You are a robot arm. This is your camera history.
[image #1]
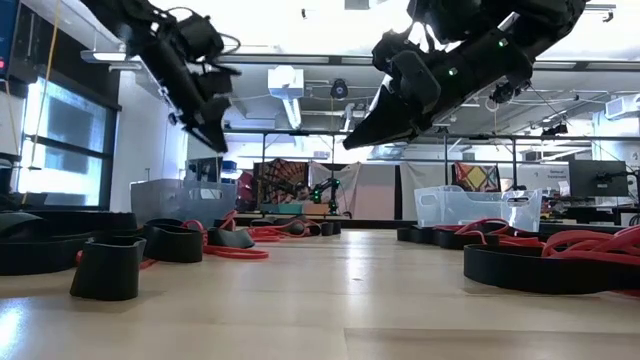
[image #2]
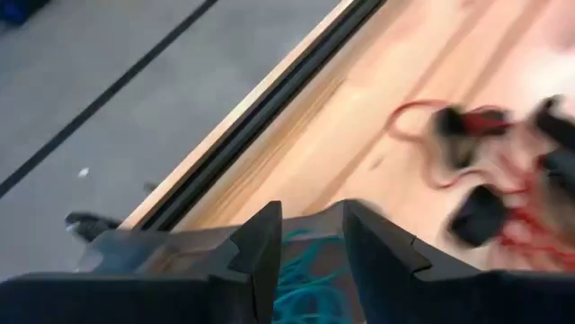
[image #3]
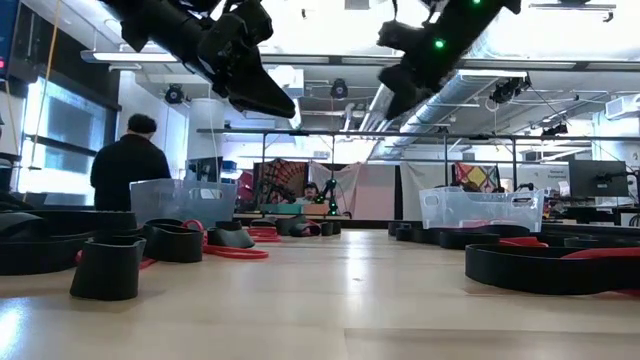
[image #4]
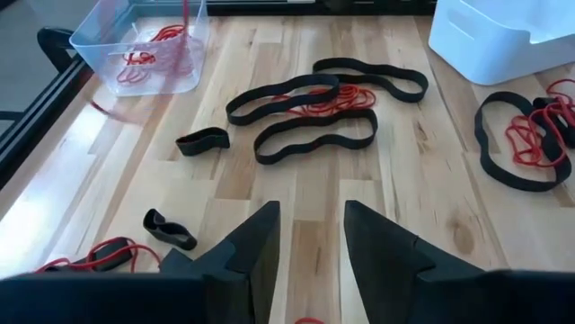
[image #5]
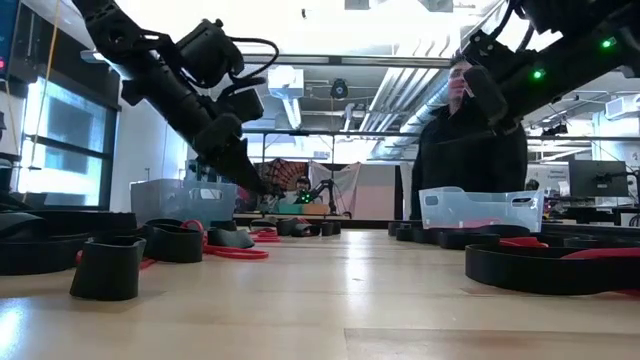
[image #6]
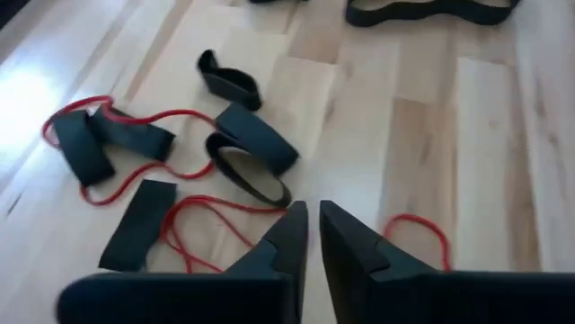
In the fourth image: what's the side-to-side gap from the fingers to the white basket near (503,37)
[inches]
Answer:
8.9 right
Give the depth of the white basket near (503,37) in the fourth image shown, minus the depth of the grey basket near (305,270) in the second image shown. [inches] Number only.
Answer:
3.4
